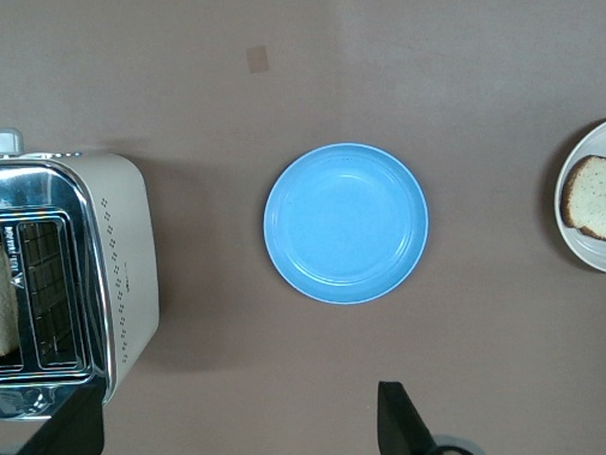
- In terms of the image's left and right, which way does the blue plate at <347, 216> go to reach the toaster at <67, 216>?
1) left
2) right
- 1) left
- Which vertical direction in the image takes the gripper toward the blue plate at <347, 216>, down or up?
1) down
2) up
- 2) up
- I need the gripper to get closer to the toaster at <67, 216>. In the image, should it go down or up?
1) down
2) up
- 2) up
